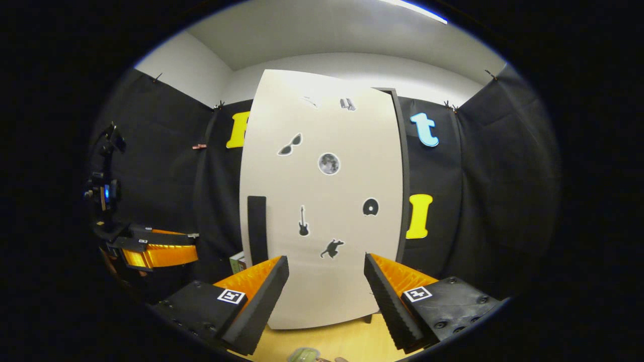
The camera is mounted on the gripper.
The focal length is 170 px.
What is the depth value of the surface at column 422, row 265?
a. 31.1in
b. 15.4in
a
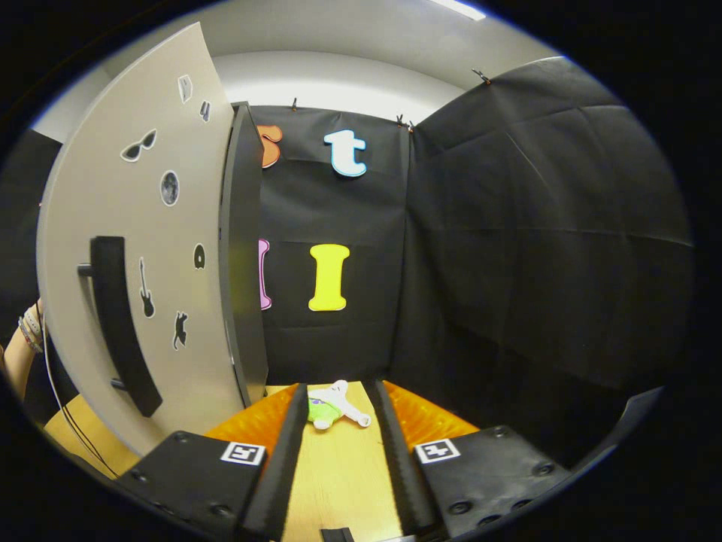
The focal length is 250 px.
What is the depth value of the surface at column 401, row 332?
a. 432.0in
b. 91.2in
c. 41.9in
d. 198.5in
c
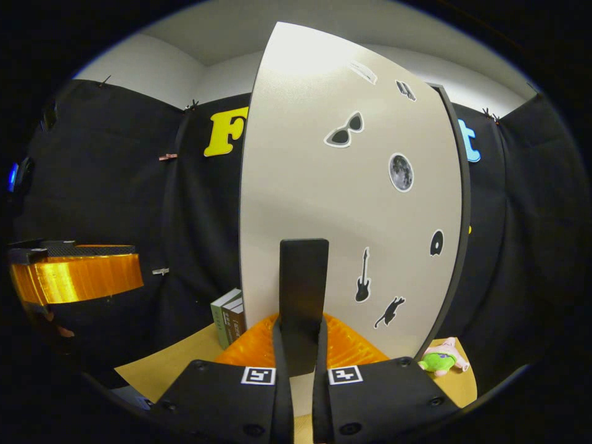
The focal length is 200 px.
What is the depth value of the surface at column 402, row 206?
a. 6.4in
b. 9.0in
a
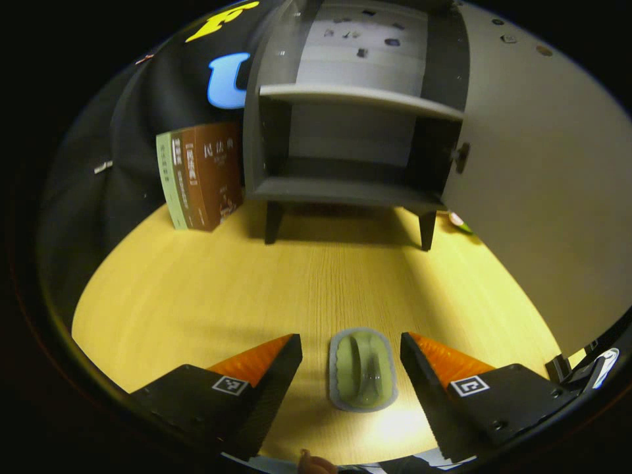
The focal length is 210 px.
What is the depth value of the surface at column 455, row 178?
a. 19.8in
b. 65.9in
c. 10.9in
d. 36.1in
c
